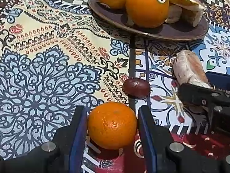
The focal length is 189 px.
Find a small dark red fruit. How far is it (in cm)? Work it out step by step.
Pixel: (135, 87)
Edge pixels: (123, 84), (150, 92)
Size in the image = √((150 - 123)² + (92 - 84)²) = 28 px
Physical size ≈ 2.8 cm
Depth = focal length · physical size / size in the image = 189 · 2.8 / 28 = 18.9 cm
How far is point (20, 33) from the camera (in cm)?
19.7
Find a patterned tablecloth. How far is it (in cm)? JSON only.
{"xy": [21, 62], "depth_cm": 17.6}
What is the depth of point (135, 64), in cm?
21.5
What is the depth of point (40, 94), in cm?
15.9
